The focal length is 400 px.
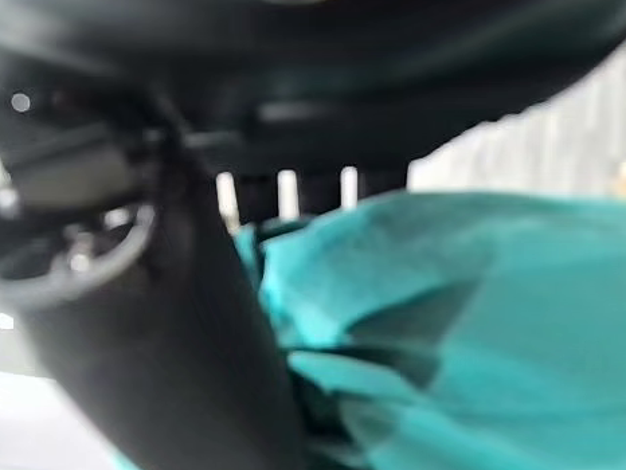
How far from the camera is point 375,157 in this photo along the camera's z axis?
9.2 cm

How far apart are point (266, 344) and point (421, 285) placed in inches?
1.60

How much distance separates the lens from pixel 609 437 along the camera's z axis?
0.270ft

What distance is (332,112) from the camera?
0.07 m

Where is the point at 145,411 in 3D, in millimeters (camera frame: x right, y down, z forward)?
(-32, 34, 78)

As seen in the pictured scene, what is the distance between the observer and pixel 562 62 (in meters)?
0.07

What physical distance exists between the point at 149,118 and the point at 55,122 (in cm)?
1.4

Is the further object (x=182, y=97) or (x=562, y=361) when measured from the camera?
(x=562, y=361)

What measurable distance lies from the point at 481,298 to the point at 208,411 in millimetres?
67

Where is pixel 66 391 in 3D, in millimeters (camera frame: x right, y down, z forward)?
(-46, 29, 75)

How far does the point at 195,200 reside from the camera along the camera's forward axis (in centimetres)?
7.4

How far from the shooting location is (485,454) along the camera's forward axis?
8.8cm

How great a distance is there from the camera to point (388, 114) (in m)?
0.08

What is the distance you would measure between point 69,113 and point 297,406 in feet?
0.26

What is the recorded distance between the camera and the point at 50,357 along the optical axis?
2.76 inches

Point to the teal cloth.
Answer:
(516, 349)

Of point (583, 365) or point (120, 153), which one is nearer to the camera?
point (120, 153)

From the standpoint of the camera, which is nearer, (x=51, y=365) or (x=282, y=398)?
(x=51, y=365)
